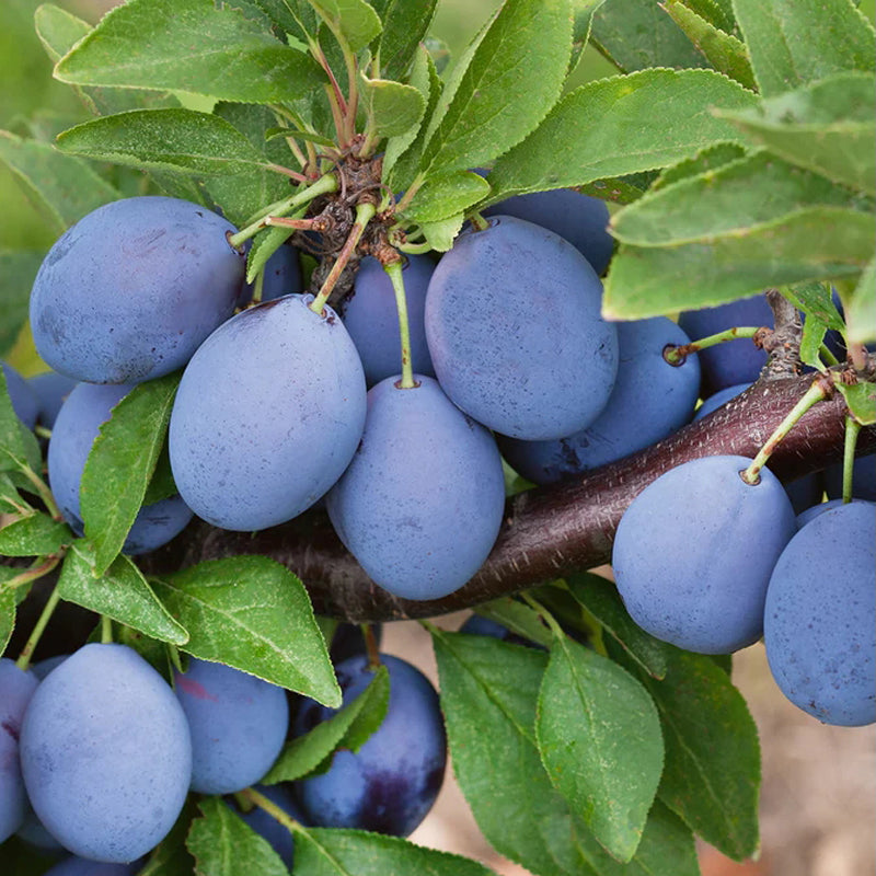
**Question:** How much distance separates the camera from the dark brown branch at x=539, y=513? I need it in cm. Roughly is fine. Tell me briefly.
**Answer:** 34 centimeters from the camera.

**Question:** How much distance separates the camera from the blue plum at x=266, y=415? I need it in cm. Roughly is fine. Tell me briefly.
**Answer:** Maybe 30 centimeters.

**Question:** Which has more distance from the camera: the green leaf at x=621, y=131 or the surface at x=408, y=700? Answer in a sentence.
**Answer:** The surface at x=408, y=700, it's more distant.

**Question:** What is the depth value of the fruit stem at x=402, y=322? I need it in cm. Roughly is fine. Answer in a sentence.
**Answer:** It's roughly 32 centimeters from the lens.

